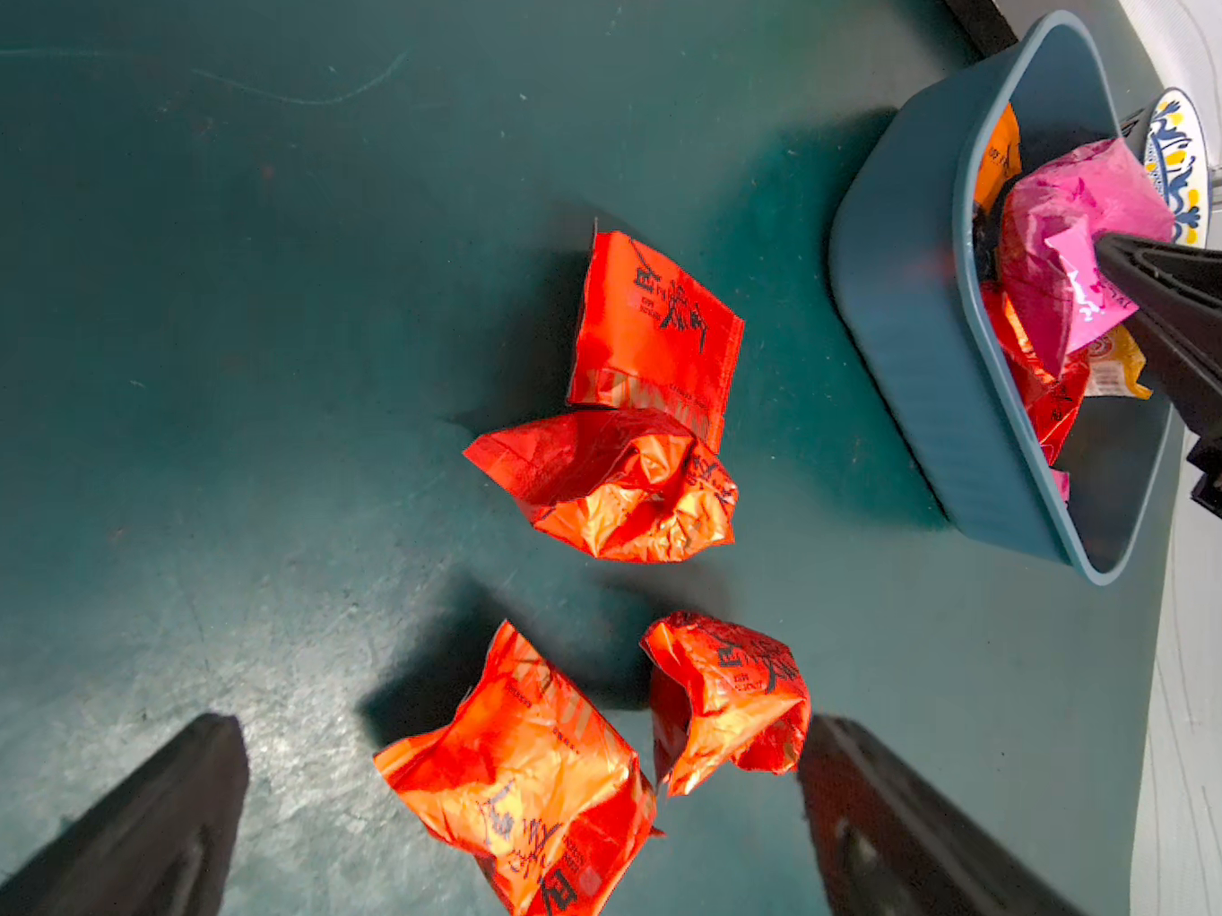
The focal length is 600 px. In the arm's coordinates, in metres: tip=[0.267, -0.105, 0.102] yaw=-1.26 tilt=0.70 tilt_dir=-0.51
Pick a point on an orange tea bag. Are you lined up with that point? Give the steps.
Orange tea bag: at (525, 786)
Going straight down, the gripper lands at: (358, 598)
Gap right in the image ≈ 0.039 m
Gap up in the image ≈ -0.050 m
Image right, in the arm's axes = (cos(yaw), sin(yaw)) = (cos(-1.26), sin(-1.26)) = (0.306, -0.952)
Image up, in the arm's axes = (-sin(yaw), cos(yaw)) = (0.952, 0.306)
Move = gap right × image right + gap up × image up = 0.039 × (0.306, -0.952) + (-0.050) × (0.952, 0.306) = (-0.036, -0.052) m
Goal = tip + move = (0.267, -0.105) + (-0.036, -0.052) = (0.231, -0.157) m
Length of the move = √((-0.036)² + (-0.052)²) = 0.063 m
Lined up (within 0.02 m)? 0.063 ≥ 0.02, so no
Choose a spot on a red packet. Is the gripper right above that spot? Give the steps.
Red packet: at (615, 480)
Going straight down, the gripper lands at: (358, 598)
Gap right in the image ≈ 0.059 m
Gap up in the image ≈ 0.033 m
Image right, in the arm's axes = (cos(yaw), sin(yaw)) = (cos(-1.26), sin(-1.26)) = (0.306, -0.952)
Image up, in the arm's axes = (-sin(yaw), cos(yaw)) = (0.952, 0.306)
Move = gap right × image right + gap up × image up = 0.059 × (0.306, -0.952) + 0.033 × (0.952, 0.306) = (0.049, -0.046) m
Goal = tip + move = (0.267, -0.105) + (0.049, -0.046) = (0.316, -0.151) m
Length of the move = √(0.049² + (-0.046)²) = 0.067 m
Lined up (within 0.02 m)? 0.067 ≥ 0.02, so no
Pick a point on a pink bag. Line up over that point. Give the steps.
Pink bag: at (1087, 196)
Going straight down, the gripper lands at: (358, 598)
Gap right in the image ≈ 0.272 m
Gap up in the image ≈ 0.130 m
Image right, in the arm's axes = (cos(yaw), sin(yaw)) = (cos(-1.26), sin(-1.26)) = (0.306, -0.952)
Image up, in the arm's axes = (-sin(yaw), cos(yaw)) = (0.952, 0.306)
Move = gap right × image right + gap up × image up = 0.272 × (0.306, -0.952) + 0.130 × (0.952, 0.306) = (0.207, -0.219) m
Goal = tip + move = (0.267, -0.105) + (0.207, -0.219) = (0.474, -0.324) m
Length of the move = √(0.207² + (-0.219)²) = 0.301 m
Lined up already (within 0.02 m)? 0.301 ≥ 0.02, so no
